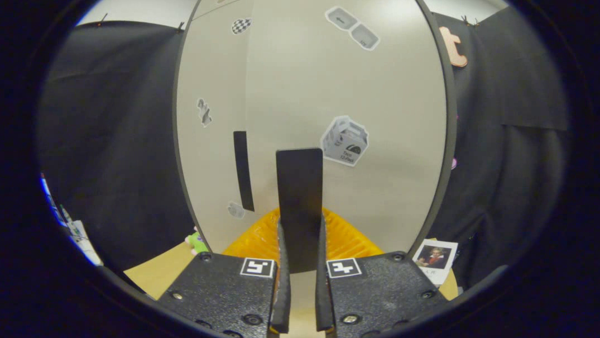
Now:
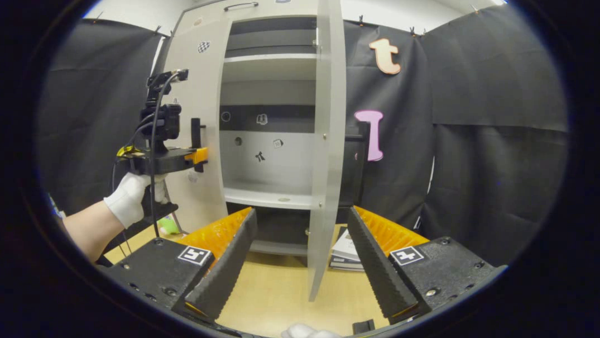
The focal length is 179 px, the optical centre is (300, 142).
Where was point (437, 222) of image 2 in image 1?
[494, 234]
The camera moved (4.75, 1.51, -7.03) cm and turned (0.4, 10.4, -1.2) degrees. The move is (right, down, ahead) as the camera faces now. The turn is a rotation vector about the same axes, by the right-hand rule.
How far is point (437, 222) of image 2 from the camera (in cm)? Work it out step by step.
Same point in image 1: (494, 234)
Lens distortion: too large to triangulate
Depth by eye ≈ 25.2 cm
